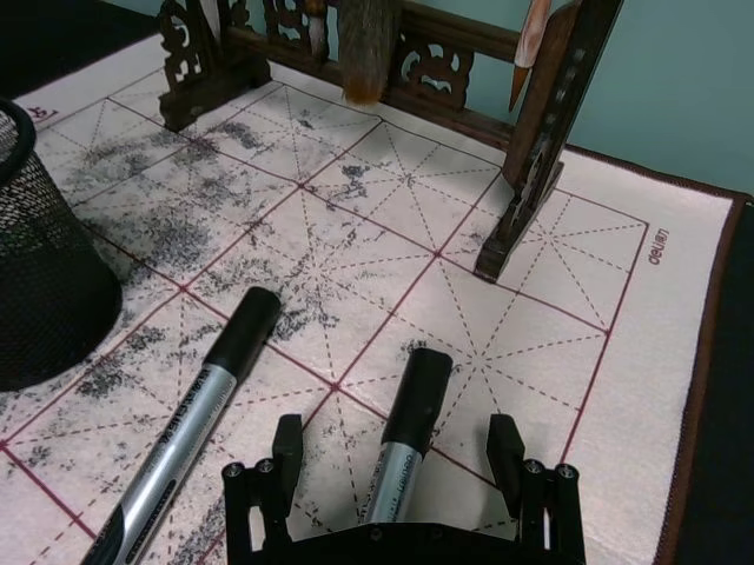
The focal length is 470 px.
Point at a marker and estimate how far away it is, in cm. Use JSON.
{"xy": [126, 532], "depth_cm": 16.1}
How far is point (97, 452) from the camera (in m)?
0.191
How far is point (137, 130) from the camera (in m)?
0.337
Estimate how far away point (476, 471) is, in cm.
19.2
